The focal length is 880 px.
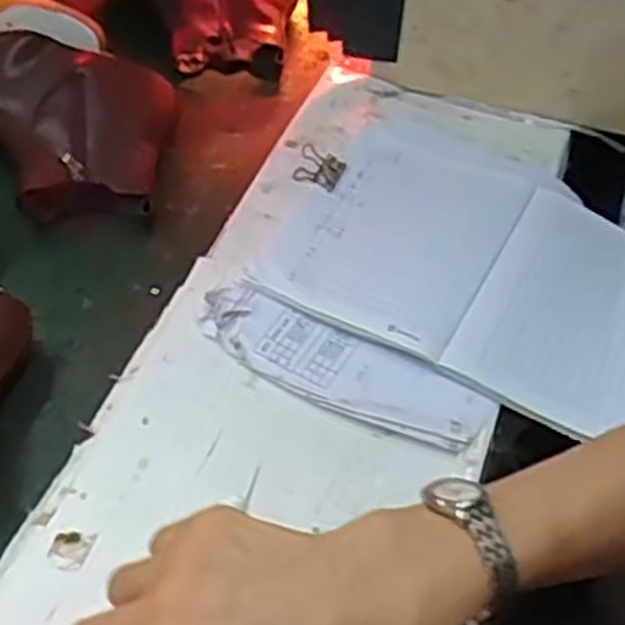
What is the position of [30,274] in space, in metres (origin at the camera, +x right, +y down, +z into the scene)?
(-0.226, -0.030, 0.698)

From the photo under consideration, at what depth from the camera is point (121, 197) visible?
2.351ft

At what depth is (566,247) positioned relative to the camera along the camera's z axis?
67.2cm

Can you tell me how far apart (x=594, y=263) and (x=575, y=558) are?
1.128 ft

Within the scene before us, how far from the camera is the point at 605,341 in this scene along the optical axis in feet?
2.075

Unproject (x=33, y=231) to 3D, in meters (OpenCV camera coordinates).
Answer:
(-0.230, -0.067, 0.716)

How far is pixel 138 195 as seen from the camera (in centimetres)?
71.3

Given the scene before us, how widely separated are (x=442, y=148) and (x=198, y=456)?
0.352 m

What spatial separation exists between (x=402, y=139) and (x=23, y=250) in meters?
0.329

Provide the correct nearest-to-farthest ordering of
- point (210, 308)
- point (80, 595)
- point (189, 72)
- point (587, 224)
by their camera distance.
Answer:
point (80, 595)
point (210, 308)
point (587, 224)
point (189, 72)

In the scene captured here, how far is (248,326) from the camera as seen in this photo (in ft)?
1.991

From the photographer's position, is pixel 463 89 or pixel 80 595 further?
pixel 463 89

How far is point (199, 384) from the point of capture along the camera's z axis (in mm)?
584

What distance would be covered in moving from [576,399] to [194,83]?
1.573 feet

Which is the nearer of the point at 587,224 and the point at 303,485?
the point at 303,485

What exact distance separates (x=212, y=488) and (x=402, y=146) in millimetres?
347

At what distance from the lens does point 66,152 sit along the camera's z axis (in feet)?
2.357

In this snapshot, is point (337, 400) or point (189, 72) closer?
point (337, 400)

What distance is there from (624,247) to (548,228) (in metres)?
0.060

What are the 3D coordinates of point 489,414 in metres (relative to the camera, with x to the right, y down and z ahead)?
(0.115, 0.066, 0.578)

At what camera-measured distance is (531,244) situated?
2.190 feet

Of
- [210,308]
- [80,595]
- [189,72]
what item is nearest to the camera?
[80,595]

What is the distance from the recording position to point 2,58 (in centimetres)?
76.0
